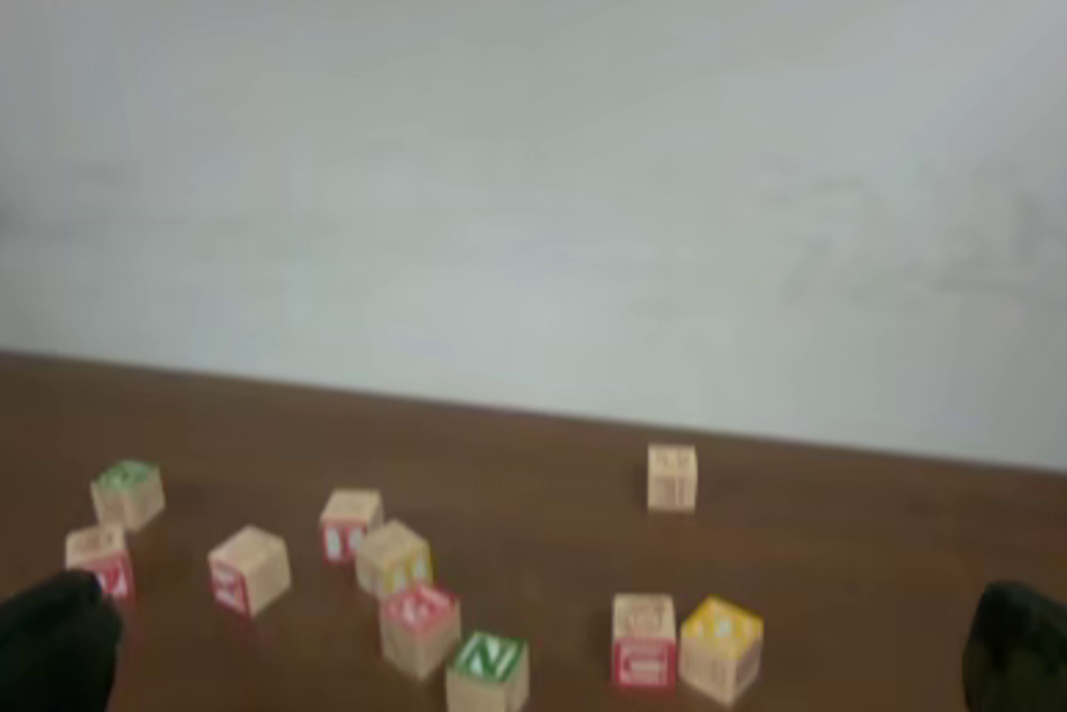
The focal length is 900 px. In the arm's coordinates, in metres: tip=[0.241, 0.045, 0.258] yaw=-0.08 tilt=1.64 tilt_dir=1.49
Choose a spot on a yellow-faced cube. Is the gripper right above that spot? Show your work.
Yellow-faced cube: at (723, 630)
Where the gripper would land: below the picture
Error right in the picture ≈ 0.086 m
Error up in the picture ≈ 0.272 m
Picture right, in the arm's axes = (cos(yaw), sin(yaw)) = (cos(-0.08), sin(-0.08)) = (0.997, -0.080)
Picture up, in the arm's axes = (-sin(yaw), cos(yaw)) = (0.080, 0.997)
Move = error right × picture right + error up × picture up = 0.086 × (0.997, -0.080) + 0.272 × (0.080, 0.997) = (0.108, 0.264) m
Target = tip + move = (0.241, 0.045) + (0.108, 0.264) = (0.349, 0.309) m
Distance to move = √(0.108² + 0.264²) = 0.285 m
Lined up (within 0.02 m)? 0.285 ≥ 0.02, so no
